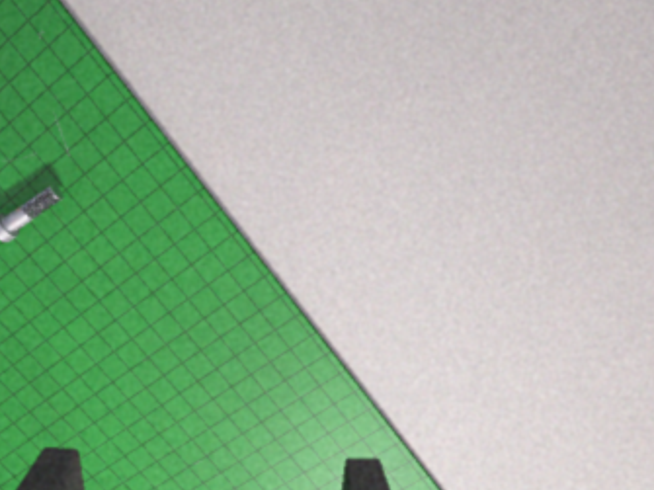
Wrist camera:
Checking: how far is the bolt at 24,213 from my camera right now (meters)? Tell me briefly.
The distance from the camera to the bolt at 24,213 is 0.204 meters.
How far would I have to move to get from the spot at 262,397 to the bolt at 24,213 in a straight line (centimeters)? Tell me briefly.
The 3D distance between the spot at 262,397 and the bolt at 24,213 comes to 10.7 centimeters.
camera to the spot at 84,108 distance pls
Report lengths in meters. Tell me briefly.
The spot at 84,108 sits 0.202 meters from the camera.
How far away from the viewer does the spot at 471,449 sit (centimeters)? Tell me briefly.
The range from the camera to the spot at 471,449 is 23.6 centimeters.
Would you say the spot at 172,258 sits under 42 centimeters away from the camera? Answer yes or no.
Yes.
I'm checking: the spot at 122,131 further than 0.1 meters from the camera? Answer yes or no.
Yes.
